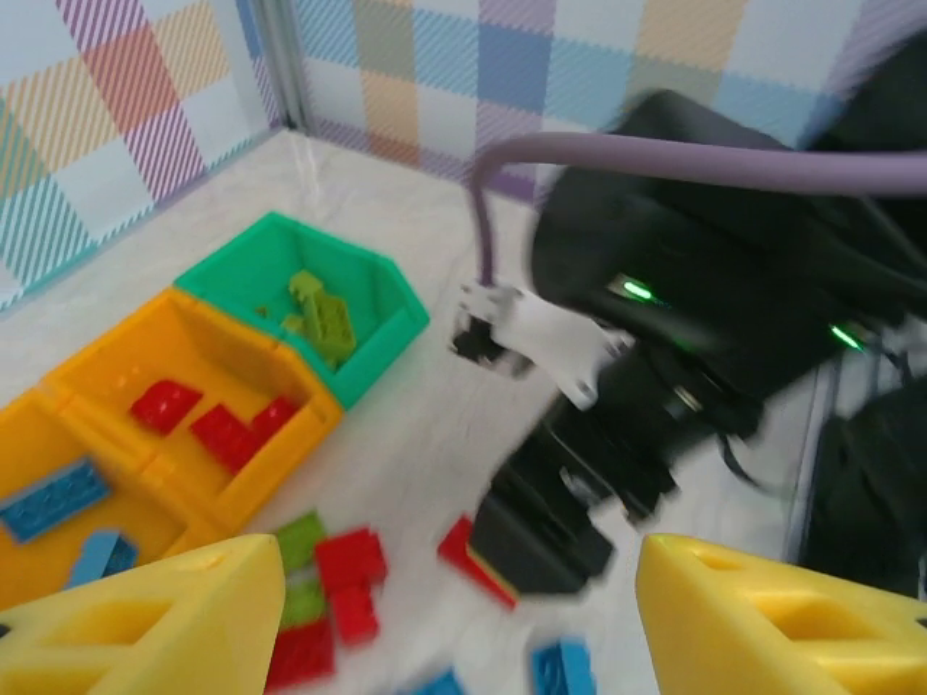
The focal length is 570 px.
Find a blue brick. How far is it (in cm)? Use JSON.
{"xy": [68, 491], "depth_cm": 40.5}
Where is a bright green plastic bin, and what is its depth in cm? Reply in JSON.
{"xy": [242, 278], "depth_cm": 52.2}
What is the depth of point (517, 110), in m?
0.68
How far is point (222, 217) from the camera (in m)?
0.66
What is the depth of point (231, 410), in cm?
48.1
